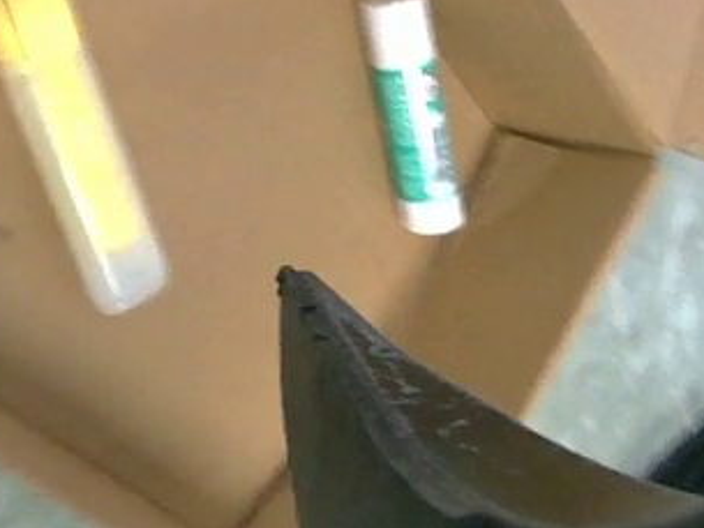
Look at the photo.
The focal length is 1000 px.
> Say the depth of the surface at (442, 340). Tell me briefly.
Close to 35.0 cm.
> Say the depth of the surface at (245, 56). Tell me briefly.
Close to 29.3 cm.
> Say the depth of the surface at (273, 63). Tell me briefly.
Close to 30.1 cm.
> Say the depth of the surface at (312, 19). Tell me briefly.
Close to 30.7 cm.
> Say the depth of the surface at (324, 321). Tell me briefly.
Close to 11.8 cm.
